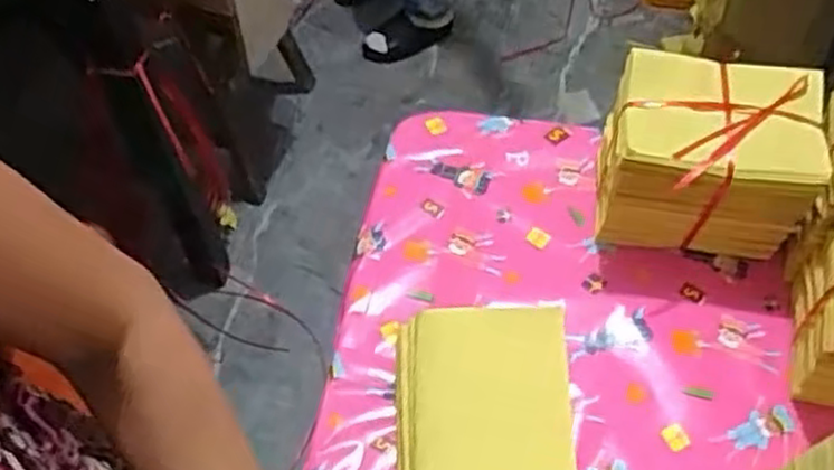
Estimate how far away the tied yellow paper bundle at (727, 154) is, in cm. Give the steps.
Endpoints: (597, 161), (831, 160)
Real size ≈ 20.8 cm
Size in the image = √((831 − 597)² + (161 − 160)²) = 234 px
Focal length ≈ 820 px
Distance = focal length × real size ÷ size in the image = 820 × 20.8 ÷ 234 = 72.9 cm
